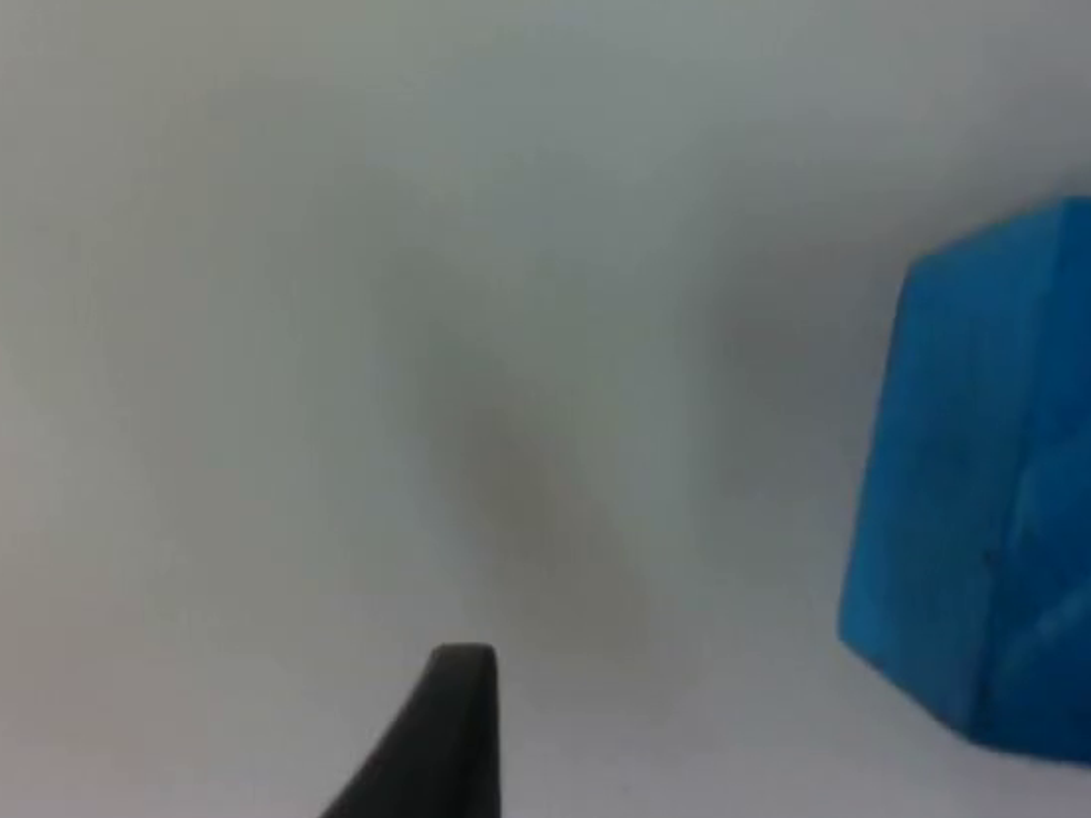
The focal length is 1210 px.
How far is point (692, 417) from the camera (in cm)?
15.7
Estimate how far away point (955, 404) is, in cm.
12.6
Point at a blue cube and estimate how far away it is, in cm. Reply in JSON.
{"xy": [1014, 483], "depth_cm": 10.7}
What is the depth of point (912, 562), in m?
0.13
